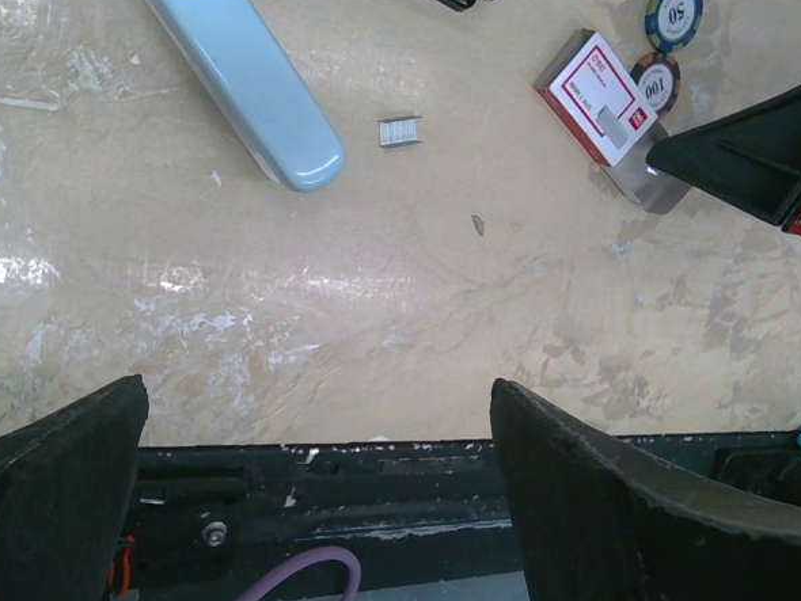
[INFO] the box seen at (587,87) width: 4.2 centimeters
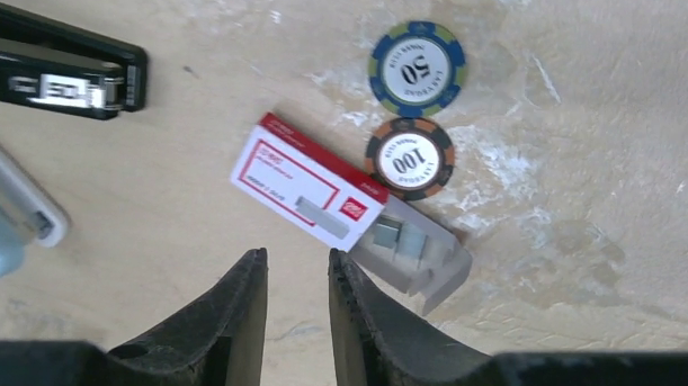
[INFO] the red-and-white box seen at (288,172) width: 3.8 centimeters
